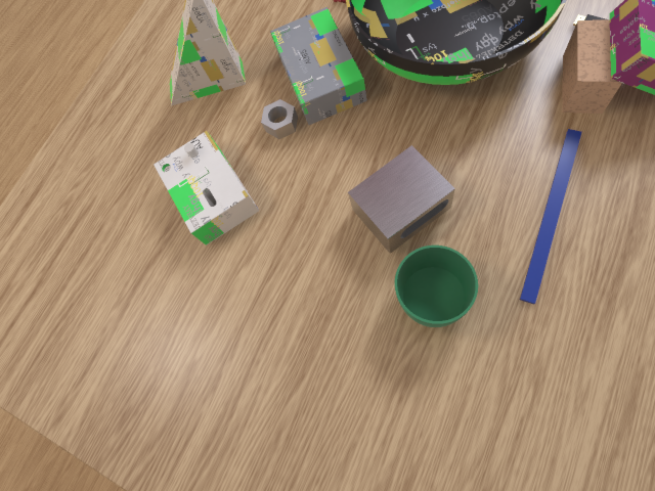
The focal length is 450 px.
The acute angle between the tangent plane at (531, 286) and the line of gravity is 90°.
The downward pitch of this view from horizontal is 67°.
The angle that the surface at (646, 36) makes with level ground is 24°.
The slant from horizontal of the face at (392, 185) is 0°.
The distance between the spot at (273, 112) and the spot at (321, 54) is 9 centimeters.
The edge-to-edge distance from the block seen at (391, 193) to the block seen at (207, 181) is 11 centimeters.
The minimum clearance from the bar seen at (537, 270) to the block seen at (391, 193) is 9 centimeters.
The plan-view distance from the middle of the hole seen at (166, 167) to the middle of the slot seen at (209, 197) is 7 centimeters.
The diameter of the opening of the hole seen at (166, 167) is 1 centimeter.
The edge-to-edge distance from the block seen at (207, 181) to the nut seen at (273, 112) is 6 centimeters.
